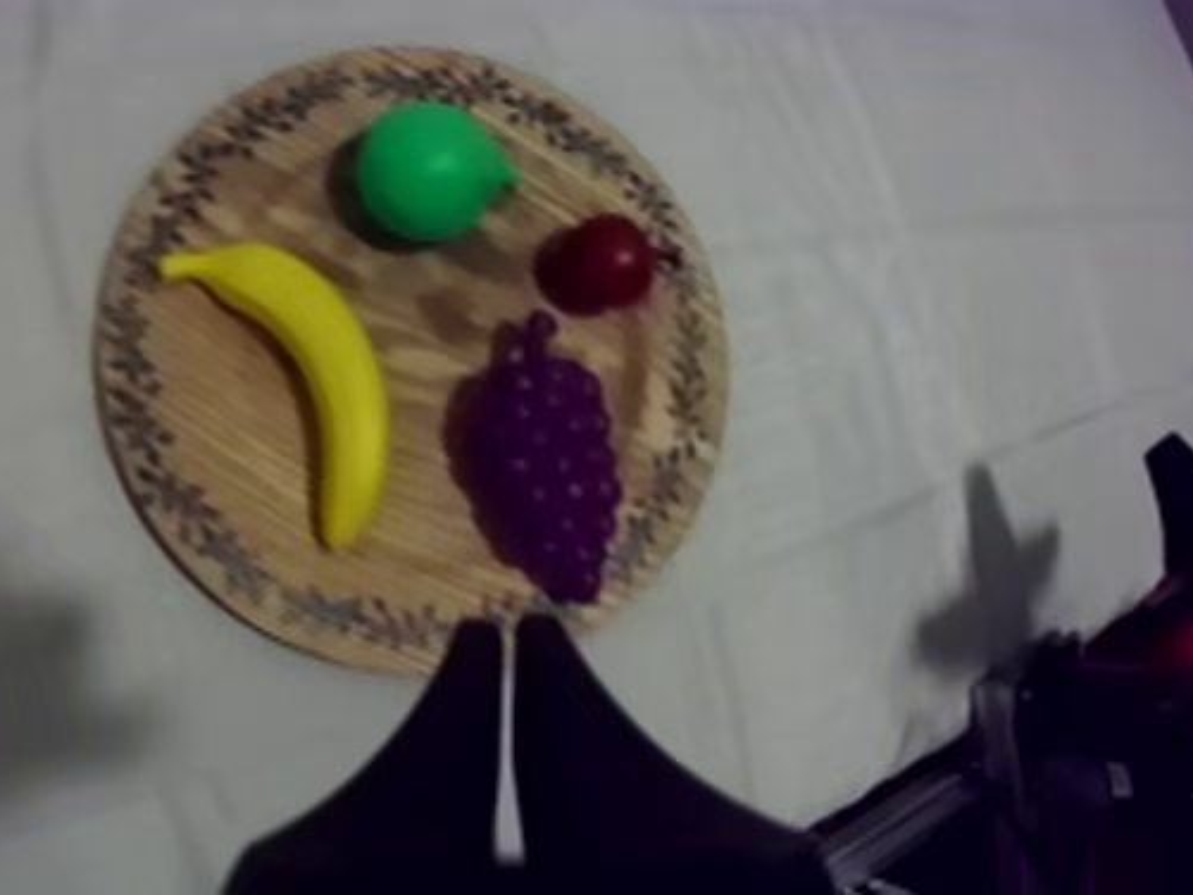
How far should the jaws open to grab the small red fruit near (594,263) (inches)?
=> 1.7 in
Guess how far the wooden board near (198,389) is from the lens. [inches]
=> 16.1 in
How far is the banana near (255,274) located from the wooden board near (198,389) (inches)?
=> 2.3 in
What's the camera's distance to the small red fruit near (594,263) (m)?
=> 0.447 m
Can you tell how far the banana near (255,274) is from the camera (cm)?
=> 39.8 cm
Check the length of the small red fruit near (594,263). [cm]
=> 6.2 cm
